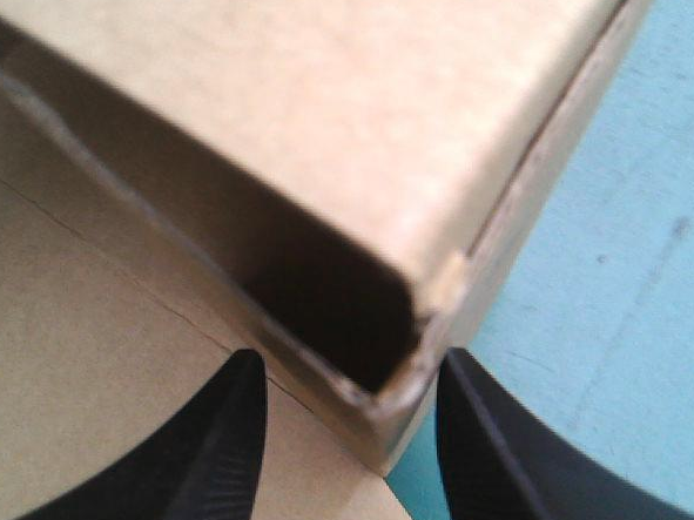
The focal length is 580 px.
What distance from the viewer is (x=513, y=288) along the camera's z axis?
0.823ft

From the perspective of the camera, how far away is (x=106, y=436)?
0.240m

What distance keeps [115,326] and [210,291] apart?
1.70 inches

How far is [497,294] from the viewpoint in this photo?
9.68 inches

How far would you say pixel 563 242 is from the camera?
0.840 ft

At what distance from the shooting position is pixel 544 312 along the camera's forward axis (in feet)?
0.811

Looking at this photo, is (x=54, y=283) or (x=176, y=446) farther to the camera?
(x=54, y=283)

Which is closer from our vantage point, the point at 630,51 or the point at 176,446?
the point at 176,446

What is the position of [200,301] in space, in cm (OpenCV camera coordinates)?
(-6.4, 1.8, 25.5)

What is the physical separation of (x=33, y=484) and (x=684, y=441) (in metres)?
0.255

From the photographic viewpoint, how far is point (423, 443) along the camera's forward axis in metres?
0.235

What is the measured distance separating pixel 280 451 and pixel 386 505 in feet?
0.152

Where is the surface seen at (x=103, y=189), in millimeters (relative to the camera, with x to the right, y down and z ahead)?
(-115, -33, 273)

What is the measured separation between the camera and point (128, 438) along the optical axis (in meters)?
0.239

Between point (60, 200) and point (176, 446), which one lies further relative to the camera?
point (60, 200)

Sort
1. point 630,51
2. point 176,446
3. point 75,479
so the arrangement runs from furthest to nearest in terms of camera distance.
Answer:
point 630,51, point 75,479, point 176,446

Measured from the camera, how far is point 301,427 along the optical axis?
23.8 cm

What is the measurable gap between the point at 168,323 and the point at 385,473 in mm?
110

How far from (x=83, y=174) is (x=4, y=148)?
44 mm

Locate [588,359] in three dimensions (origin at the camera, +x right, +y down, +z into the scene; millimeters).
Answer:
(98, 40, 241)

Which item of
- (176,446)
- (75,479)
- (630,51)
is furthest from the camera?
(630,51)

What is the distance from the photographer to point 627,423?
0.233 meters
